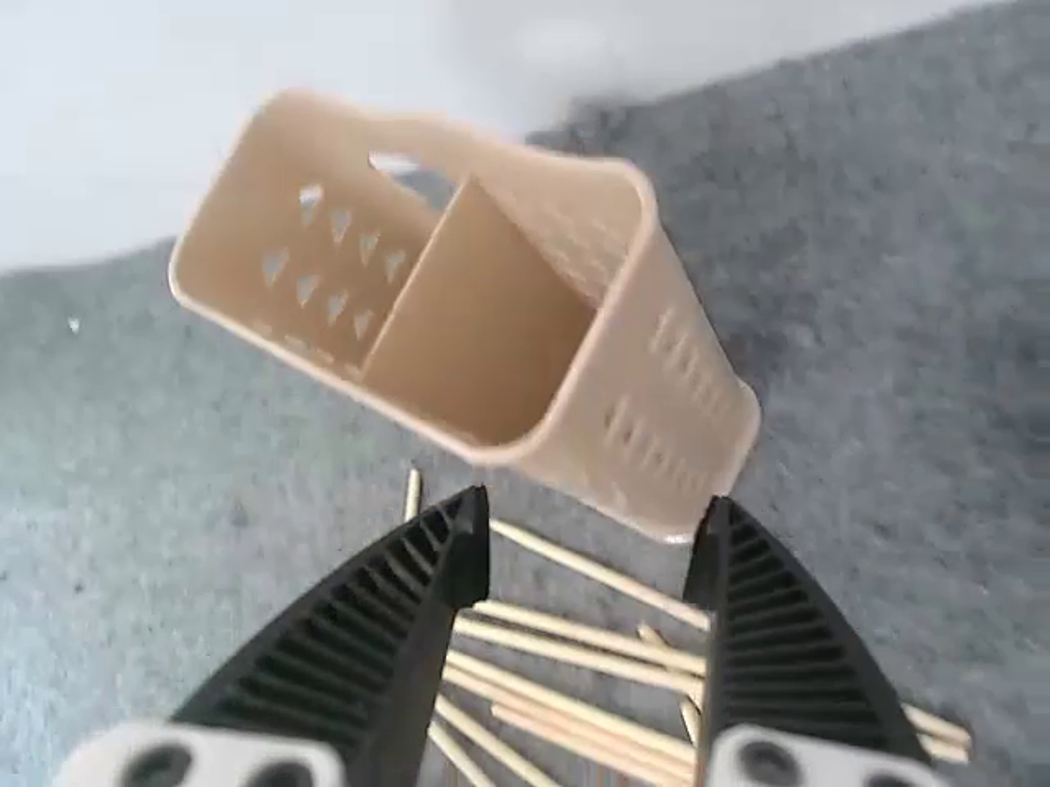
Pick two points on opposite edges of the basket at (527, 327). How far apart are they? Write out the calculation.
True size ~ 21.8 cm
Opposite edges: (238, 144), (757, 425)
Size in the image = sqrt((757 - 238)**2 + (425 - 144)**2) = 590 px
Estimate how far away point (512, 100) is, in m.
0.39
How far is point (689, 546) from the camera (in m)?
0.29
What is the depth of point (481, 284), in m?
0.27
